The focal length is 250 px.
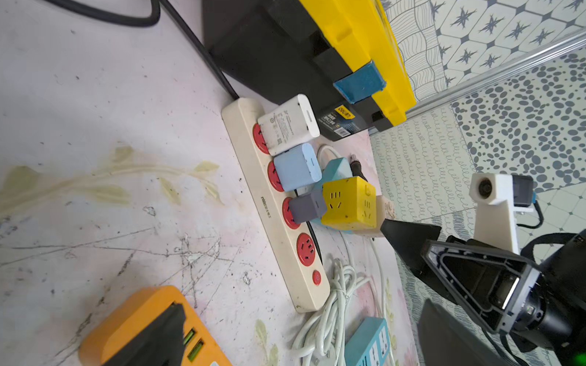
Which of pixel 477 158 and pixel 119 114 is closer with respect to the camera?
pixel 119 114

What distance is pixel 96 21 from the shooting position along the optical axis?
20.6cm

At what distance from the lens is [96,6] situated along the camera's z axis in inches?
8.21

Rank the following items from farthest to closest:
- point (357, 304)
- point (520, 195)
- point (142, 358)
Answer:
point (357, 304) → point (520, 195) → point (142, 358)

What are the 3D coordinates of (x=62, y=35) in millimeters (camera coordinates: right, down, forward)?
(-165, -100, 183)

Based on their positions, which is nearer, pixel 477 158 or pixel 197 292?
pixel 197 292

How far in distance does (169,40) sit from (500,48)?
803 millimetres

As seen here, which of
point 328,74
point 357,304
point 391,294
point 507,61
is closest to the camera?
point 328,74

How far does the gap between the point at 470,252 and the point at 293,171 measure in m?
0.184

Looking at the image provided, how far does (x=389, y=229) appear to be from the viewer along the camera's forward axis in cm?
29.6

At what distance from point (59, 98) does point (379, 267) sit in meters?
0.574

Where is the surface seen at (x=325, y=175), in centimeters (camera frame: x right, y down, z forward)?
(5.6, -1.3, 41.5)

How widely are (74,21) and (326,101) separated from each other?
0.969ft

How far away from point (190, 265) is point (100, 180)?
0.089 meters

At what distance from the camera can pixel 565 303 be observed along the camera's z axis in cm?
23.3

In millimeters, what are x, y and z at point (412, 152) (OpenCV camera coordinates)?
(403, -97, 815)

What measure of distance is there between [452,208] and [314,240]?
555 millimetres

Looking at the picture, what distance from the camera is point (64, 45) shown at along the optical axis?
182mm

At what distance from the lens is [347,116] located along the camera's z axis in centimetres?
44.2

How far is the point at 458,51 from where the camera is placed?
0.629m

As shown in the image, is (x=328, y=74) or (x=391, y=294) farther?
(x=391, y=294)

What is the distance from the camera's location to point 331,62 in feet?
0.963

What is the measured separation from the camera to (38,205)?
0.150 metres
